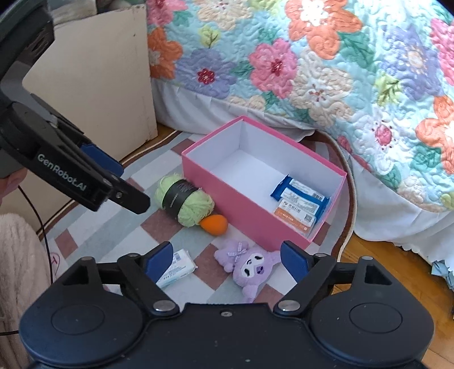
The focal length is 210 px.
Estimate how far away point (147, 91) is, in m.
0.470
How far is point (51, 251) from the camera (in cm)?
33.8
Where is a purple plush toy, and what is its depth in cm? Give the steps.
Pixel: (251, 265)
Edge pixels: (221, 248), (266, 279)
Size in the image = √((266 - 221)² + (279 - 248)²) = 55 px
True size ≈ 9.6 cm
Depth = focal length × true size / size in the image = 210 × 9.6 / 55 = 36.7 cm
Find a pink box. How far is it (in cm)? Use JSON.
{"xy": [238, 163], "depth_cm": 53.7}
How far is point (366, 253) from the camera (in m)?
0.412
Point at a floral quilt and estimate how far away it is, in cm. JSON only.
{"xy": [363, 71], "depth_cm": 26.9}
